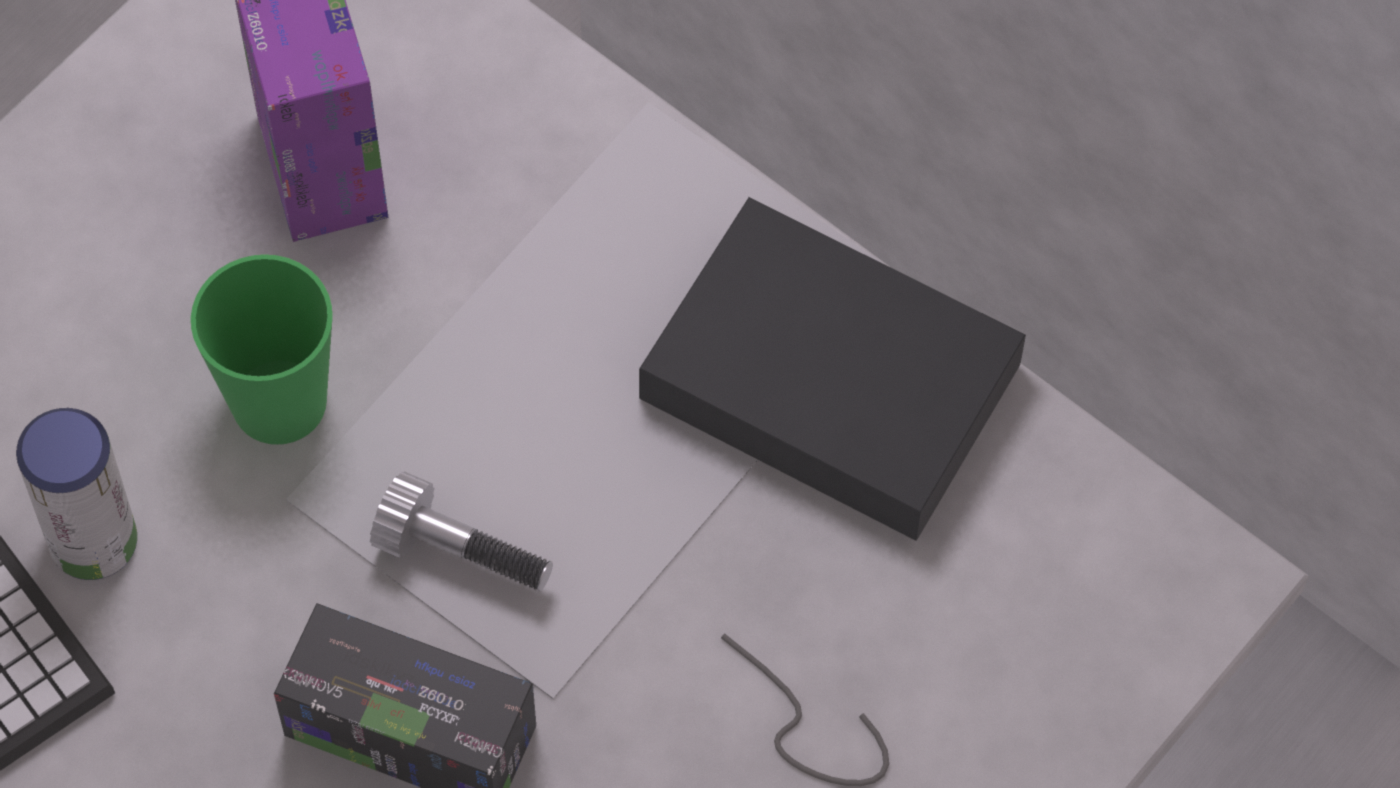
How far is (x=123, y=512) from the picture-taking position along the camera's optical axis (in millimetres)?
2241

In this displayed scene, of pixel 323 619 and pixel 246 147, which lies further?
pixel 246 147

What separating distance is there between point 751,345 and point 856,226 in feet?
2.51

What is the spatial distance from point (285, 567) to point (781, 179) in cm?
90.4

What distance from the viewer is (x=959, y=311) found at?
7.605 ft

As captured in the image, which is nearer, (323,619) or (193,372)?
(323,619)

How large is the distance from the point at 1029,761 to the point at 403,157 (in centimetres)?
55.0

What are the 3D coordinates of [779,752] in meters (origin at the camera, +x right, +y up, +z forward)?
(0.046, -0.208, 2.239)

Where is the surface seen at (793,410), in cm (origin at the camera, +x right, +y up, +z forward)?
(5.6, -1.0, 228.8)

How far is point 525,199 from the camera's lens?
2400mm

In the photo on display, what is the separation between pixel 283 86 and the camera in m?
2.24

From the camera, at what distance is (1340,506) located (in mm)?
2836

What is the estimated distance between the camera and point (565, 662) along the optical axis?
2.26 m

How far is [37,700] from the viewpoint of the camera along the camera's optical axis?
223.4 centimetres

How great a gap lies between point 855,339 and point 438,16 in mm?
364

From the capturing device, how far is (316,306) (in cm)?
226.8

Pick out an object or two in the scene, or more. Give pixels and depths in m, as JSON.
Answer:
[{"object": "box", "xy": [831, 367], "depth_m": 2.301}]
